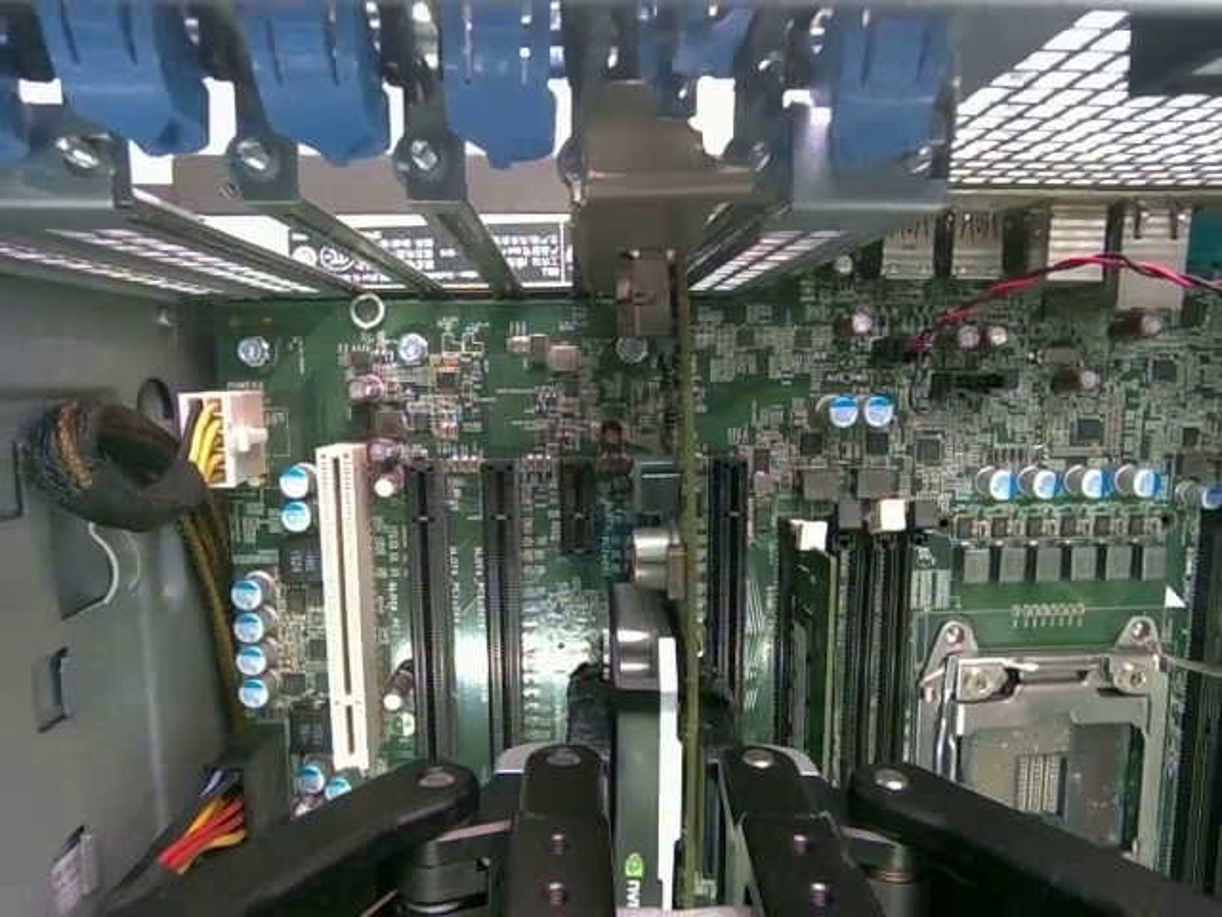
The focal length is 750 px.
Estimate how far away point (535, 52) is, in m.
0.078
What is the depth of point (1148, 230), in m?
0.175
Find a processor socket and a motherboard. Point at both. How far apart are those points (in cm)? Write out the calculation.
Processor socket: pixel (1054, 734), depth ≈ 21.8 cm
Motherboard: pixel (948, 562), depth ≈ 21.2 cm
Difference across the image ≈ 6.2 cm
Depth difference = 21.8 - 21.2 = 0.6 cm
Total distance = sqrt(difference across the image^2 + depth difference^2) = sqrt(6.2^2 + 0.6^2) = 6.2 cm
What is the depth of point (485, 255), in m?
0.138
